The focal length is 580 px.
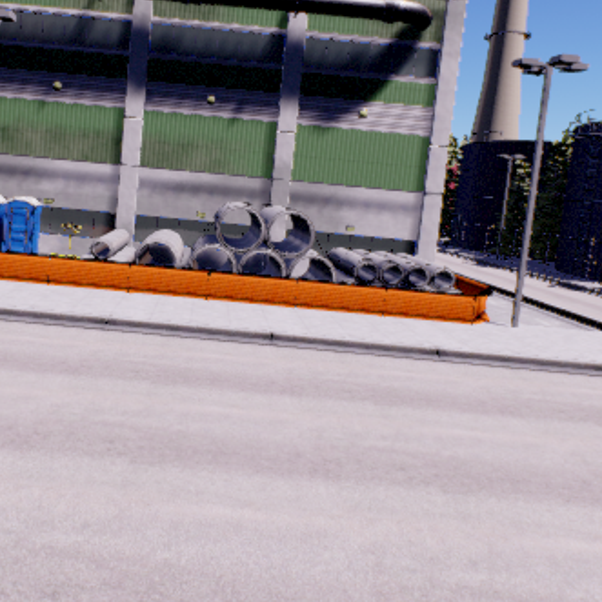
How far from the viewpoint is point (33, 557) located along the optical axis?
6.75 meters

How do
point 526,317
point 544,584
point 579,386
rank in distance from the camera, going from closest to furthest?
1. point 544,584
2. point 579,386
3. point 526,317

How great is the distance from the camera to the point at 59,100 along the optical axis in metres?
27.7

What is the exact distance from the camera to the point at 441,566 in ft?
26.9

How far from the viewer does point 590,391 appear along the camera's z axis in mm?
17498

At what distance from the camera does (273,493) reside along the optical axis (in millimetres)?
9196

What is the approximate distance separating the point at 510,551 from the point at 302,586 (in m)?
3.16

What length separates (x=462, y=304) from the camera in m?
23.3

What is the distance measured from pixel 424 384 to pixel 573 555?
6988mm

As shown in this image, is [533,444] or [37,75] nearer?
[533,444]

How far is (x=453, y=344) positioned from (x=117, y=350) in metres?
10.6

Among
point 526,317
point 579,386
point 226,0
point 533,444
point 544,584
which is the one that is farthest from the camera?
point 526,317

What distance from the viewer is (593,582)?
28.0 feet

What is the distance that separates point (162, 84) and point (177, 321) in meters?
16.3

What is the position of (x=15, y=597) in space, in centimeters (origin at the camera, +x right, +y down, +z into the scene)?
(-302, 310, 611)

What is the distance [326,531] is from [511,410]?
7875mm

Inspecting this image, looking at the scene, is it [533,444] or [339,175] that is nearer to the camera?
[533,444]

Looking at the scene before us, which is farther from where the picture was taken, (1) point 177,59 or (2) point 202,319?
(1) point 177,59

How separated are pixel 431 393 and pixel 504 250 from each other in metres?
52.7

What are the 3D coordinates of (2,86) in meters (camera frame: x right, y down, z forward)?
(-15.45, -11.15, 27.07)

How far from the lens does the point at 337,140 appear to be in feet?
100

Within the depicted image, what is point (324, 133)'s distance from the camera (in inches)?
1196

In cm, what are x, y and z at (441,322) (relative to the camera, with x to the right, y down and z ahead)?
(499, 64, 2314)
